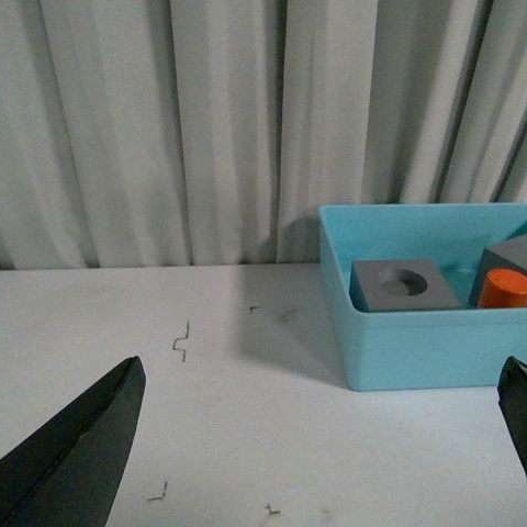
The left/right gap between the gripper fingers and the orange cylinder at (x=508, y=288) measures 0.233 metres right.
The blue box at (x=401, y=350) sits 0.399 metres from the camera.
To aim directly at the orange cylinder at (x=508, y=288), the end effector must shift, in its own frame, down.
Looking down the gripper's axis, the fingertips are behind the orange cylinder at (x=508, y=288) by 0.299 metres.
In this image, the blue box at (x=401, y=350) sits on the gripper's right.
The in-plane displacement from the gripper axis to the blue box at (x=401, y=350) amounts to 0.108 metres right and 0.194 metres down.
